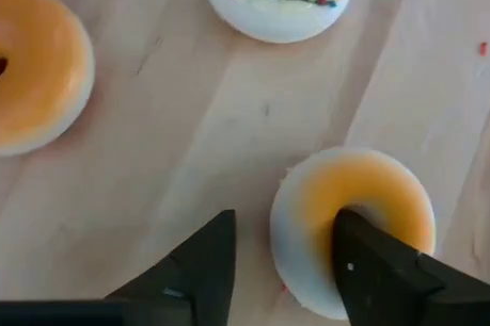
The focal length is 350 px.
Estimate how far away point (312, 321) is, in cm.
9.9
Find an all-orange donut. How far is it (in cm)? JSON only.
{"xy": [3, 66], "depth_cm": 8.9}
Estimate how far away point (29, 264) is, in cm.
9.9
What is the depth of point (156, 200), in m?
0.104
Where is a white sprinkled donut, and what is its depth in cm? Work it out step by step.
Position in the image: (280, 1)
Opposite edges: (216, 11), (342, 11)
Size in the image = 342 - 216 = 126 px
Actual size ~ 3.8 cm
Distance from the camera = focal length * actual size / size in the image = 350 * 3.8 / 126 = 10.6 cm
